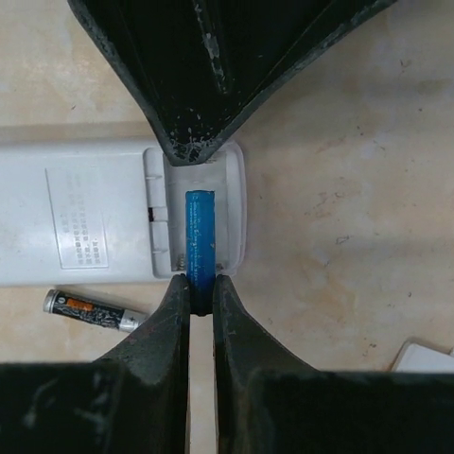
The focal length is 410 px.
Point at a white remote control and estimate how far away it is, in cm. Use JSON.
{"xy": [5, 227], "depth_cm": 14.7}
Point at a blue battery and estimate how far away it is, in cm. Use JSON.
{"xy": [199, 232], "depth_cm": 13.9}
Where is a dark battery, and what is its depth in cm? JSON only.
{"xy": [95, 310], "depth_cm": 16.9}
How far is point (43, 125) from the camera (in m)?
0.153
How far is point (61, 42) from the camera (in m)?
0.144
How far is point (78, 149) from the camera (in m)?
0.140
